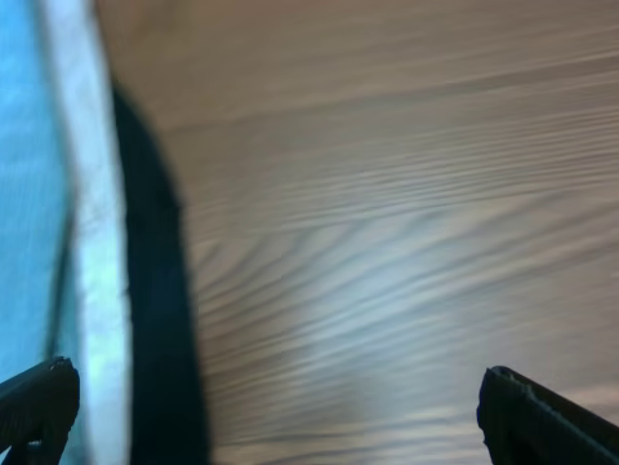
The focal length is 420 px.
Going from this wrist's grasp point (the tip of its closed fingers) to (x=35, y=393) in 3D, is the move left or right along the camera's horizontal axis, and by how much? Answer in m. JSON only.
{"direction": "left", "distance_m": 0.045}

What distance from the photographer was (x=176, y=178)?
285 millimetres

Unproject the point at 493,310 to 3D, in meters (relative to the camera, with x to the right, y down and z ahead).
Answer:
(0.114, 0.049, 0.268)

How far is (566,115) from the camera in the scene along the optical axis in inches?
11.94

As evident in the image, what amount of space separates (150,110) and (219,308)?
153mm

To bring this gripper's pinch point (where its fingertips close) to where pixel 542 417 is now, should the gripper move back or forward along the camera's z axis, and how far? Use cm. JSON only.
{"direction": "back", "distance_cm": 1.8}

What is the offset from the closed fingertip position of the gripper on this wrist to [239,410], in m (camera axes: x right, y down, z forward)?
(-0.035, 0.073, 0.154)

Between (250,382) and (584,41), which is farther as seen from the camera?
(584,41)

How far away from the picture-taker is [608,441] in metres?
0.065

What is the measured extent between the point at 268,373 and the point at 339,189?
0.128 meters

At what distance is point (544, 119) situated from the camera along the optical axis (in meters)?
0.302

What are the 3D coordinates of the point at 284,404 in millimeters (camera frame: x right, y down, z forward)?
(-15, 103, 250)

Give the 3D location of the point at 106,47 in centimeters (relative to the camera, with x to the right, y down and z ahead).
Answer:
(-15.6, -14.2, 31.0)

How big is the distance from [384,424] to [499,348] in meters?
0.084

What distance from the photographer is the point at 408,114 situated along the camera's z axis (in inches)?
11.85

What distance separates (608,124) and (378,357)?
0.748 ft

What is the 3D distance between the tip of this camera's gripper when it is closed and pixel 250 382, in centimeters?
17.0

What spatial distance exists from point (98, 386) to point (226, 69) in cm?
23.1

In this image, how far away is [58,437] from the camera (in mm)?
85

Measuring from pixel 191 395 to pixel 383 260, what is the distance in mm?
146

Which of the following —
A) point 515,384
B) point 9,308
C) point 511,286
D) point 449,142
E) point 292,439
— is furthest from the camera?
point 449,142

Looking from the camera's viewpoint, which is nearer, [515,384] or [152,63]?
[515,384]

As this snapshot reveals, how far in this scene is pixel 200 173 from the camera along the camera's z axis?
0.939 ft

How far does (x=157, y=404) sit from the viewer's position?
0.242 meters

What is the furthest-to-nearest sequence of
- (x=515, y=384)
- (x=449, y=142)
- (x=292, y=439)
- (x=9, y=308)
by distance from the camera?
1. (x=449, y=142)
2. (x=292, y=439)
3. (x=9, y=308)
4. (x=515, y=384)

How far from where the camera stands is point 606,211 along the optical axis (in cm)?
28.6

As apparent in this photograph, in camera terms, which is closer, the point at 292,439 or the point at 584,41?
the point at 292,439
